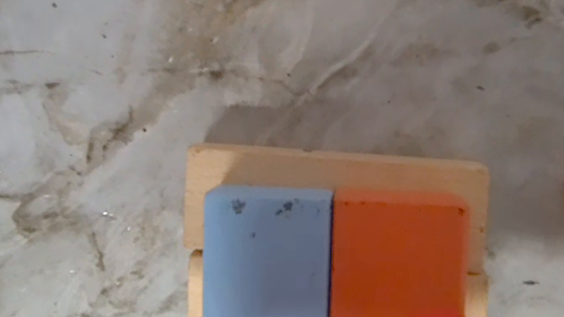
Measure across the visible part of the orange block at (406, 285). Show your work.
Real span ≈ 2.8 cm
Endpoints: (331, 283), (463, 287)
Apparent span = sqrt((463 - 331)^2 + (287 - 283)^2) = 132 px
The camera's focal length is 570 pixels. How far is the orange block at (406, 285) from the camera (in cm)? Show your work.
Depth = focal length * real span / apparent span = 570 * 2.8 / 132 = 12.1 cm
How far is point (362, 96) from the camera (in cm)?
15.2
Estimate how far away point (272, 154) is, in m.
0.141
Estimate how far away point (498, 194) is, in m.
0.151
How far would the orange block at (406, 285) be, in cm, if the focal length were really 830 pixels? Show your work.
Depth = focal length * real span / apparent span = 830 * 2.8 / 132 = 17.6 cm
